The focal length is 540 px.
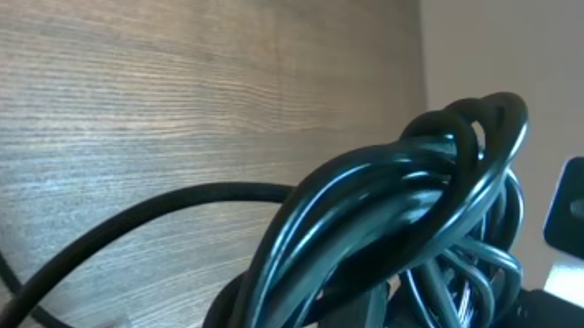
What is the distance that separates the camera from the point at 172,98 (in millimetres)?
321

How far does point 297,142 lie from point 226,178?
11.2 centimetres

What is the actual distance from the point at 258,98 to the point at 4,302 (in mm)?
246

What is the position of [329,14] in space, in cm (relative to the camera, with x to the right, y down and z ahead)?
(3.4, -14.5, 53.7)

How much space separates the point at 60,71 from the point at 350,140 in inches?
14.42

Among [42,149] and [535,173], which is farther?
[535,173]

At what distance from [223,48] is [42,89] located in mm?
158

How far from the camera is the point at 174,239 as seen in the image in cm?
31.4

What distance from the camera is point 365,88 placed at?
2.015 feet

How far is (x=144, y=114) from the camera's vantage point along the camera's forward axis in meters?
0.30

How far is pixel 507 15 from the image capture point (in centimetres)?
79.8

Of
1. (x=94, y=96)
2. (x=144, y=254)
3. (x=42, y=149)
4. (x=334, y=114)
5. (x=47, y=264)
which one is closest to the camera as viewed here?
(x=47, y=264)

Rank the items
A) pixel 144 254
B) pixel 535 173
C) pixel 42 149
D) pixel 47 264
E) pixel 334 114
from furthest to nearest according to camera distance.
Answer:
pixel 535 173 > pixel 334 114 > pixel 144 254 > pixel 42 149 > pixel 47 264

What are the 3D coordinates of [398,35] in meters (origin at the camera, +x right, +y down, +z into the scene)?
(0.136, -0.168, 0.736)

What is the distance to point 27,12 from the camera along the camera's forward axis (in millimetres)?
235

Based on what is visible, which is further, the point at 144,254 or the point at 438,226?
the point at 144,254

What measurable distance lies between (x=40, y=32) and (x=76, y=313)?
0.447ft

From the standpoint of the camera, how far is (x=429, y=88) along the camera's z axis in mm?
852

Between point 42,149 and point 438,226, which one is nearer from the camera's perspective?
point 438,226

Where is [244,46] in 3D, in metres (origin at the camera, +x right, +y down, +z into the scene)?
(-0.036, -0.086, 0.398)

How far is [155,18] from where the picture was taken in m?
0.31

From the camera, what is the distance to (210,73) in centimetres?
35.8

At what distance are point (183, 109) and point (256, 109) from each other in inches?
3.42
